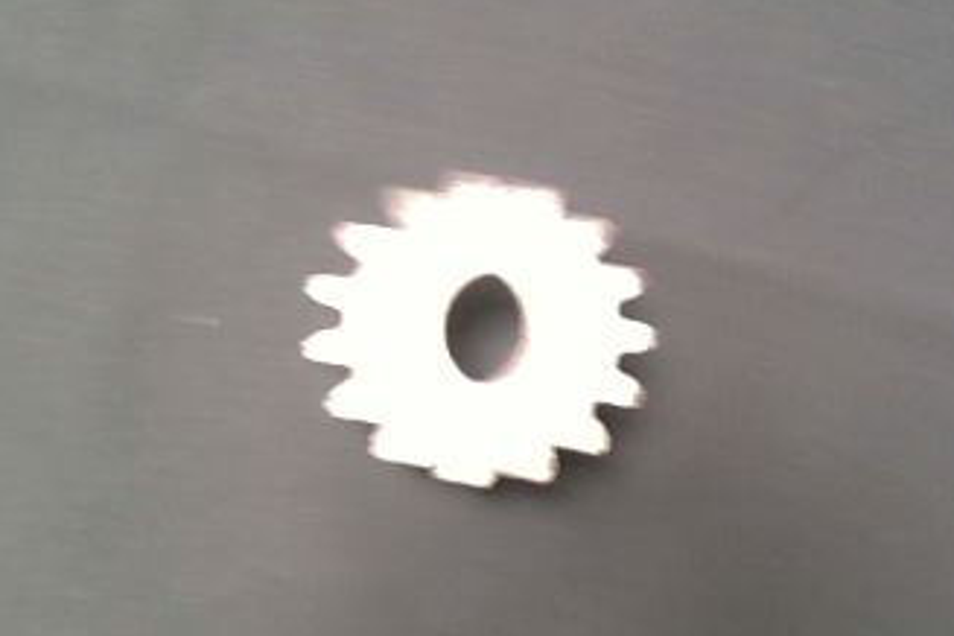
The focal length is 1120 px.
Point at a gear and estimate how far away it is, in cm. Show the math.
Position in the image: (453, 424)
Edge pixels: (318, 301), (619, 358)
Apparent span = √((619 − 318)² + (358 − 301)²) = 306 px
Real span ≈ 4.3 cm
Distance from the camera = focal length × real span / apparent span = 1120 × 4.3 / 306 = 15.7 cm
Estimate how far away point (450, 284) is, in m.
0.15
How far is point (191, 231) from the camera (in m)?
0.17
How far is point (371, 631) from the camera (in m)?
0.17
